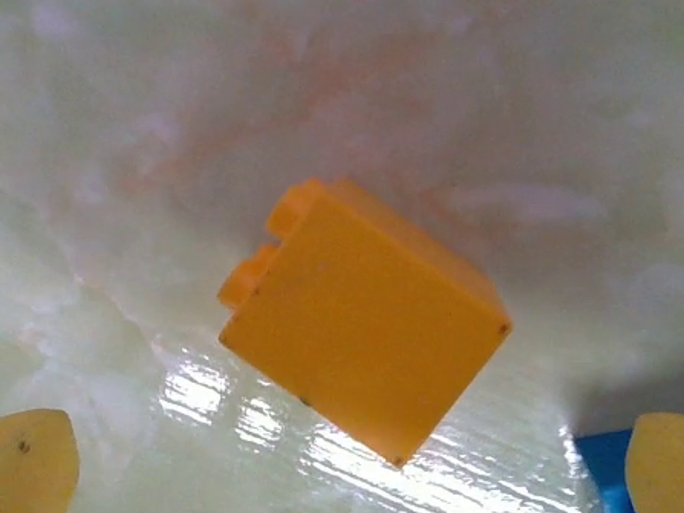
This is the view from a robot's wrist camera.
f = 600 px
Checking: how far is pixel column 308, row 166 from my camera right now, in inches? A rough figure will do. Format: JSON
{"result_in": 5}
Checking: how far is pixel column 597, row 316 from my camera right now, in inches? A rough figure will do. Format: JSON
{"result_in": 5}
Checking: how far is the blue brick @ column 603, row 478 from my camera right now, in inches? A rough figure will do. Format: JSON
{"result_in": 5}
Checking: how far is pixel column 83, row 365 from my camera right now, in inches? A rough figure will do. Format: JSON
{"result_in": 6}
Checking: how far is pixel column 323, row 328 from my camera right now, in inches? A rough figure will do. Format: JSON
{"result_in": 4}
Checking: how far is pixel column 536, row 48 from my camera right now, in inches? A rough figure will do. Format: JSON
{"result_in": 5}
